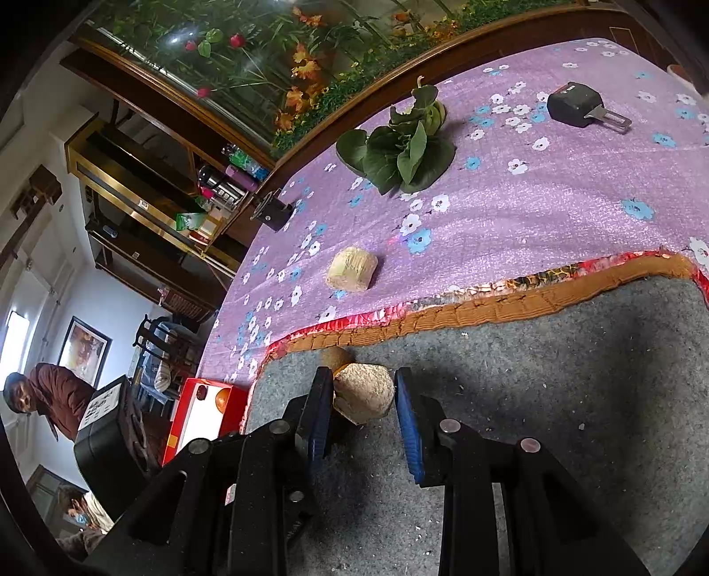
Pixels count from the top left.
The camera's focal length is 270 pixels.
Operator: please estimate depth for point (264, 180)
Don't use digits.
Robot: one hundred thirty-six centimetres
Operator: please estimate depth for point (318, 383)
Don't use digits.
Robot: ten centimetres
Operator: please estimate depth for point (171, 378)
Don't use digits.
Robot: two hundred fifty-six centimetres
